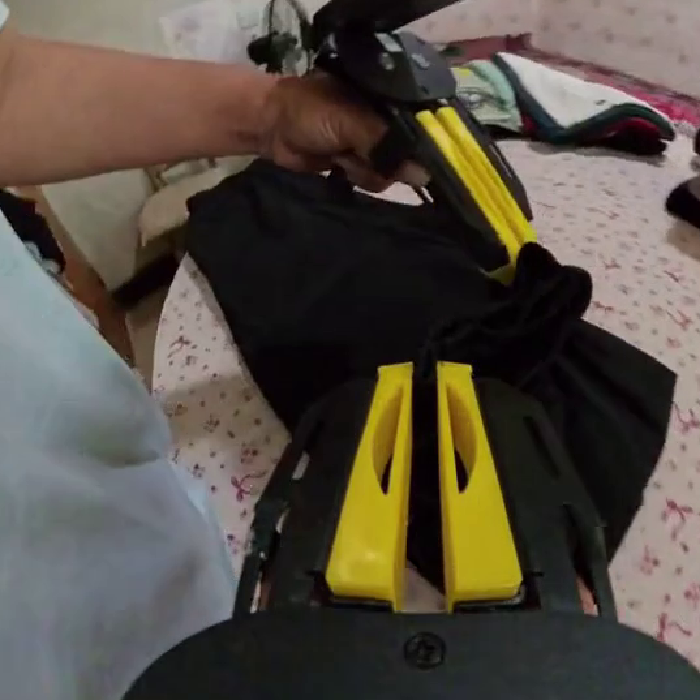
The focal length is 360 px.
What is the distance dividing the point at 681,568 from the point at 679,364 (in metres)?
0.20

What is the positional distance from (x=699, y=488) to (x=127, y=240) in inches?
86.13

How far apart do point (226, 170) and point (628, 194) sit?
62.83 inches

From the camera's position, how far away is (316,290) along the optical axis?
40.0 cm

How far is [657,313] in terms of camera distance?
29.9 centimetres

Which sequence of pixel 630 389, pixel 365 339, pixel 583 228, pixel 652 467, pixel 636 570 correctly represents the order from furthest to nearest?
pixel 583 228, pixel 365 339, pixel 630 389, pixel 652 467, pixel 636 570

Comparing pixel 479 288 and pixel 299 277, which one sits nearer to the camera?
pixel 479 288

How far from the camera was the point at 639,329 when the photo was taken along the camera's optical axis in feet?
0.96

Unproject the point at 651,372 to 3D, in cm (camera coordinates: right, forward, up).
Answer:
(26.9, 25.4, -1.7)

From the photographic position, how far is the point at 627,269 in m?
0.35

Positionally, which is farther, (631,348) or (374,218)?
(374,218)

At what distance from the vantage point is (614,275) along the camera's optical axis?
1.134 ft

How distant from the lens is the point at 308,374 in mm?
330

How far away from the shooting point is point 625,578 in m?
0.17

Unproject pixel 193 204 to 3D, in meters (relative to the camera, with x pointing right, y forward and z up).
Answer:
(-0.275, 0.583, 0.247)

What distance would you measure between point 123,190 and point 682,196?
6.767 feet

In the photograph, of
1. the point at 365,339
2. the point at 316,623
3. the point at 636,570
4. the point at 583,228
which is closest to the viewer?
the point at 316,623

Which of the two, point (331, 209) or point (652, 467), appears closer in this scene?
point (652, 467)

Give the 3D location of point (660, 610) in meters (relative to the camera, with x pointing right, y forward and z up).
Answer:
(0.204, 0.147, -0.181)

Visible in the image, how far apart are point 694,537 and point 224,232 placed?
633mm

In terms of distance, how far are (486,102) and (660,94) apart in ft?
5.56

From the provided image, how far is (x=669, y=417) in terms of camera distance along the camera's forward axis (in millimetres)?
228

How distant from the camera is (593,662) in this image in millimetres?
33
